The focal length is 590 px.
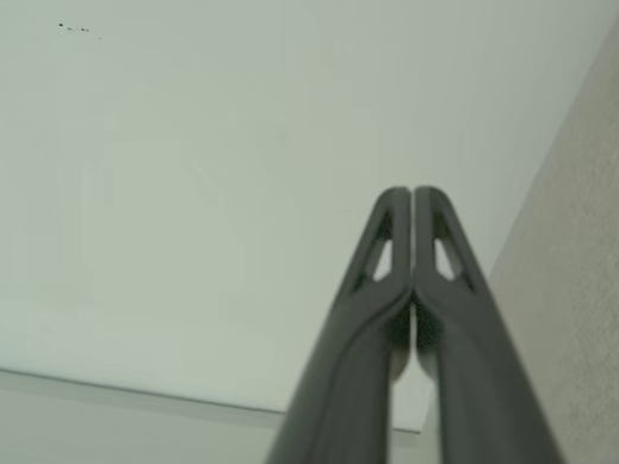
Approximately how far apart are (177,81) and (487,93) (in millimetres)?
359

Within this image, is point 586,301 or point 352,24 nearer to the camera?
point 586,301

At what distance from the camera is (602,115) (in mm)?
345

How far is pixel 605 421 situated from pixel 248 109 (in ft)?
1.75

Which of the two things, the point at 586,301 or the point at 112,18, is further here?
the point at 112,18

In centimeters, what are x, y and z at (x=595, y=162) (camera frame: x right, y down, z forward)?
(18.0, -4.3, 34.1)

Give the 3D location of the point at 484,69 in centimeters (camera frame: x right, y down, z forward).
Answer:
(19.3, -18.0, 60.9)

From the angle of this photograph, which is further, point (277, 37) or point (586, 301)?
point (277, 37)

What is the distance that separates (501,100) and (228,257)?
434mm

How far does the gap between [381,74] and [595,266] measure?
38.8 centimetres

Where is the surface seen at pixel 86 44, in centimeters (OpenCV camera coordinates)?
(-24.2, -20.7, 66.2)

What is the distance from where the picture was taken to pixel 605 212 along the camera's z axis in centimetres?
31.4

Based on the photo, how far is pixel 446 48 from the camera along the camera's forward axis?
0.60 metres

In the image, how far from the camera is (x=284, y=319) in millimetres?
935

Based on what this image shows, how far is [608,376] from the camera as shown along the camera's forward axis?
28.0cm

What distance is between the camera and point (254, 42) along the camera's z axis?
0.64 metres

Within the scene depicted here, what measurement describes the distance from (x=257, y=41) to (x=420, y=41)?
18.0 centimetres

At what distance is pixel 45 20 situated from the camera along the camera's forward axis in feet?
2.12

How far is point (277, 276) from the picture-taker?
2.866 feet

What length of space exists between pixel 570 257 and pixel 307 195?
462 mm

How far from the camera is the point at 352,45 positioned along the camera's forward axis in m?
0.62
